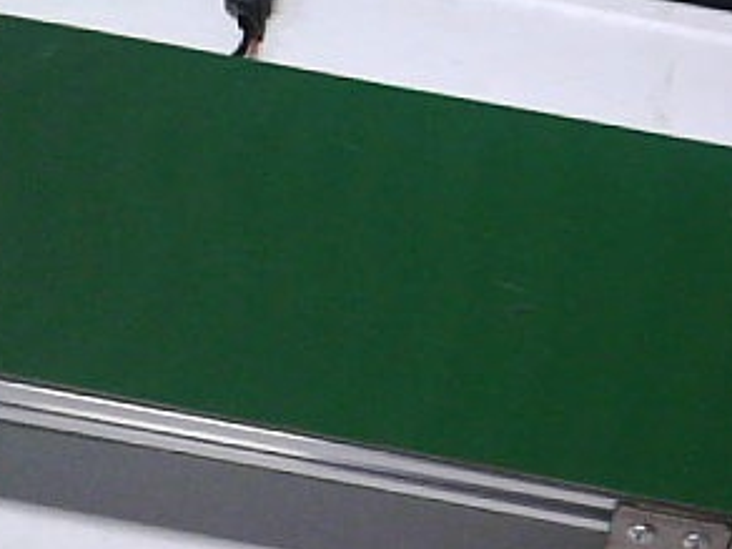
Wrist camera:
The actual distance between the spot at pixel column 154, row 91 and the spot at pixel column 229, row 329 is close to 10.8cm.
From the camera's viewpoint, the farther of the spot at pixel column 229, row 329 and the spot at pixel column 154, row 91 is the spot at pixel column 154, row 91.
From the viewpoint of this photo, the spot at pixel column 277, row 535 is 39.6cm away.
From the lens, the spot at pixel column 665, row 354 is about 36.6cm away.
